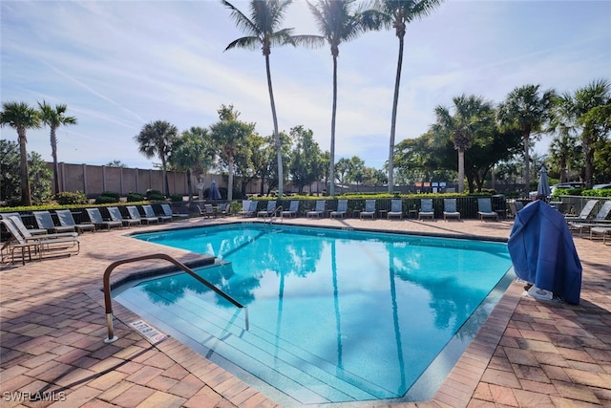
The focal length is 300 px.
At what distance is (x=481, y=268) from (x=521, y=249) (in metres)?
2.94

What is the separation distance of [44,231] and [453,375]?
11118mm

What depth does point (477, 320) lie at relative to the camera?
3.65m

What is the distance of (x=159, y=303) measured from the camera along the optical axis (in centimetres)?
462

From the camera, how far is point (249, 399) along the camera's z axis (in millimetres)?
2074

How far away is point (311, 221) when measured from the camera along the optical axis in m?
14.2

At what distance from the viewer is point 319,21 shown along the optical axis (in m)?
17.5

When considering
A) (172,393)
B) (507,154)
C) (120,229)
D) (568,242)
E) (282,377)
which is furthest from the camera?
(507,154)

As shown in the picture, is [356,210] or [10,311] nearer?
[10,311]

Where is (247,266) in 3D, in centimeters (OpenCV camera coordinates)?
(-142, 152, 737)

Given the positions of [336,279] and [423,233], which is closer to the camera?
[336,279]

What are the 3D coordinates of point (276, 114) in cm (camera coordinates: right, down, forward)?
(-180, -554, 1856)

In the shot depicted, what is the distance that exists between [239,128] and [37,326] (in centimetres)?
1948

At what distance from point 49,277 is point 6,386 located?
3.82 metres

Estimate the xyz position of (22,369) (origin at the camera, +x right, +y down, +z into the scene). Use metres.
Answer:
(-2.31, 1.35, 2.45)

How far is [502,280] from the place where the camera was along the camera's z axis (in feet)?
17.1

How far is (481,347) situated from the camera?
8.87 ft

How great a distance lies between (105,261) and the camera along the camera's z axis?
6.59 metres

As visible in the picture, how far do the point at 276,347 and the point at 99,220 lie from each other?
40.2 ft

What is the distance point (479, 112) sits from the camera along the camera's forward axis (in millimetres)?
19891

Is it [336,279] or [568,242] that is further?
[336,279]

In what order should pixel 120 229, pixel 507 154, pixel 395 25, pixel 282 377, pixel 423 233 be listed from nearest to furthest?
pixel 282 377 < pixel 423 233 < pixel 120 229 < pixel 395 25 < pixel 507 154

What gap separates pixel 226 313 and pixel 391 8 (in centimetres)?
1678
